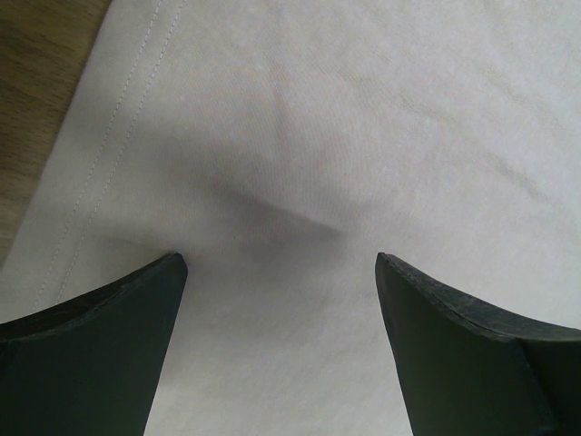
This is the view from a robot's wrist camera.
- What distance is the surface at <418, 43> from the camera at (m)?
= 0.158
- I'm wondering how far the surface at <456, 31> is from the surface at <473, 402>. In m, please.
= 0.157
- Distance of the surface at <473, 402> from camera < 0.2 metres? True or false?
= True
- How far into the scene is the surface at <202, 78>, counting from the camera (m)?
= 0.139
